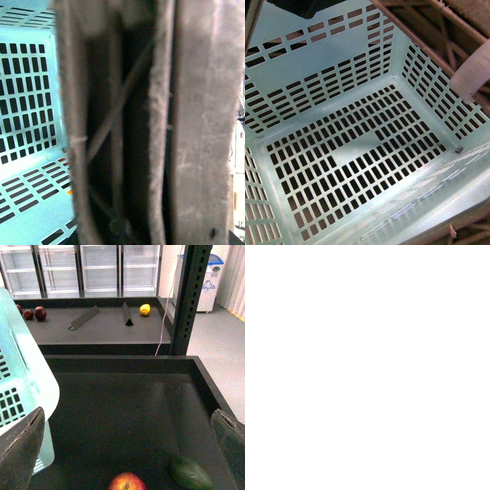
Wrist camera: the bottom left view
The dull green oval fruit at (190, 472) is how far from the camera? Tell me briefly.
I'd say 42.5 centimeters.

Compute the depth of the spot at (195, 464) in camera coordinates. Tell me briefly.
Close to 43.8 centimeters.

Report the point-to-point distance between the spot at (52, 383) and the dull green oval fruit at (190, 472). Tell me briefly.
Straight line: 37.6 centimeters.

